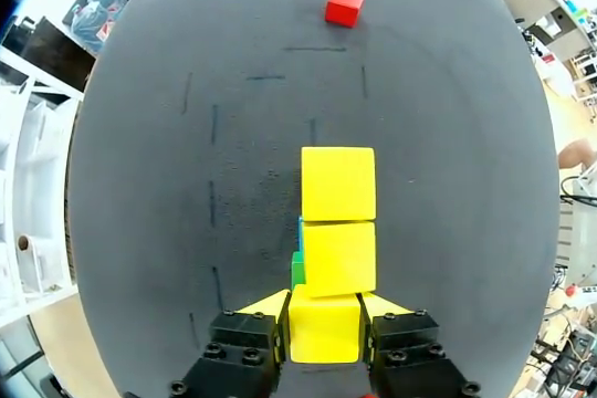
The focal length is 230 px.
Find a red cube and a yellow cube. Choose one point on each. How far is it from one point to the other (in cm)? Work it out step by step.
Red cube: pixel (343, 7), depth: about 15.8 cm
Yellow cube: pixel (338, 191), depth: about 9.4 cm
Difference across the image: about 17.9 cm
Depth difference = 15.8 - 9.4 = 6.4 cm
Straight-line distance = sqrt(difference across the image^2 + depth difference^2) = sqrt(17.9^2 + 6.4^2) = 19.0 cm
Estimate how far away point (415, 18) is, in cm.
19.6
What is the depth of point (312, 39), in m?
0.18
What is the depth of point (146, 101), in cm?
16.4
